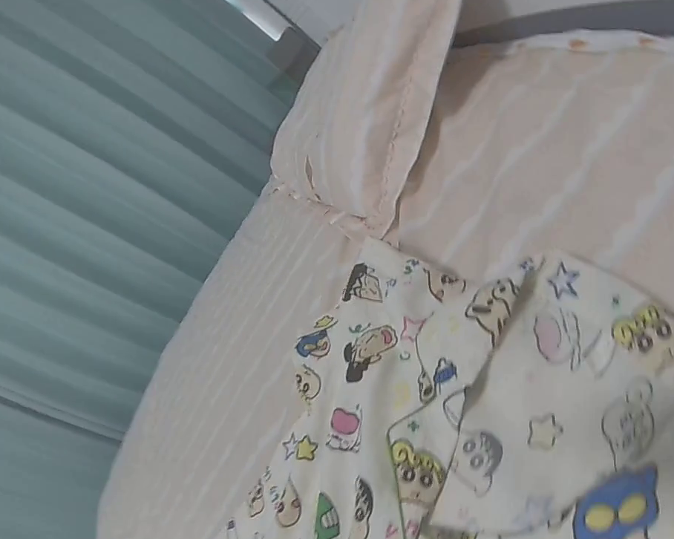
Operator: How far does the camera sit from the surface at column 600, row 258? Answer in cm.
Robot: Seen from the camera, the surface at column 600, row 258 lies at a depth of 23.2cm.
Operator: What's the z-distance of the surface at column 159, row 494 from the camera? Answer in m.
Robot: From the lens, the surface at column 159, row 494 is about 0.723m away.
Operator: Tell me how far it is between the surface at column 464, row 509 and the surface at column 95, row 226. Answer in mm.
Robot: Between the surface at column 464, row 509 and the surface at column 95, row 226, the distance is 1635mm.
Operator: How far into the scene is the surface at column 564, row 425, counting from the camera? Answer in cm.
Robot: In this image, the depth of the surface at column 564, row 425 is roughly 18.5cm.
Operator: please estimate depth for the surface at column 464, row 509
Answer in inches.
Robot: Along the camera's viewing axis, the surface at column 464, row 509 is 7.7in out.
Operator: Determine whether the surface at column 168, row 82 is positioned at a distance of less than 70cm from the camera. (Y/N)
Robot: N
